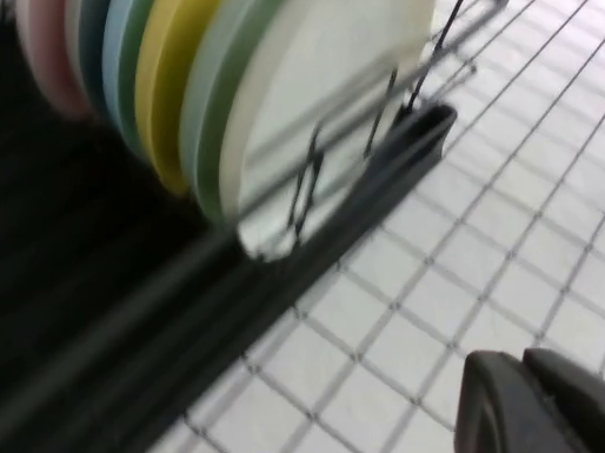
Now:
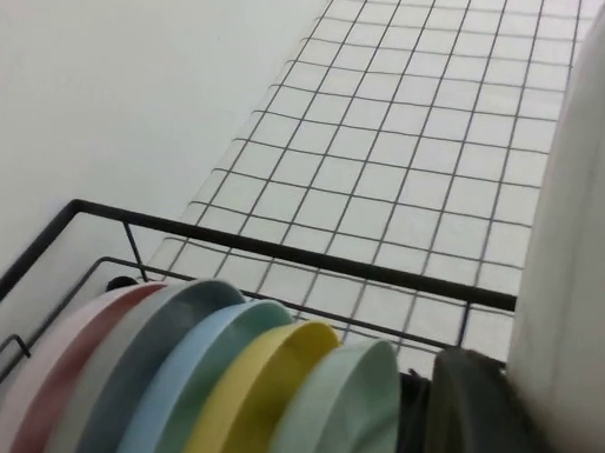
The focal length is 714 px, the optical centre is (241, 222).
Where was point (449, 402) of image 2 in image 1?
on the gripper
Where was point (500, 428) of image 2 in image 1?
on the gripper
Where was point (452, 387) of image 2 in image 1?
on the gripper
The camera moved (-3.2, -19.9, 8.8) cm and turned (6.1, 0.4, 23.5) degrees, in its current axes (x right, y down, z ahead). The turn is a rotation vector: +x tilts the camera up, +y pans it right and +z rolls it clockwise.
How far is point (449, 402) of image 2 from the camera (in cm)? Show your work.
Same point in image 1: it moves with the camera, so can't triangulate
Estimated depth ≈ 10.2 cm
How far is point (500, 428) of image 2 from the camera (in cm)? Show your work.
Same point in image 1: it moves with the camera, so can't triangulate
Estimated depth ≈ 8.8 cm
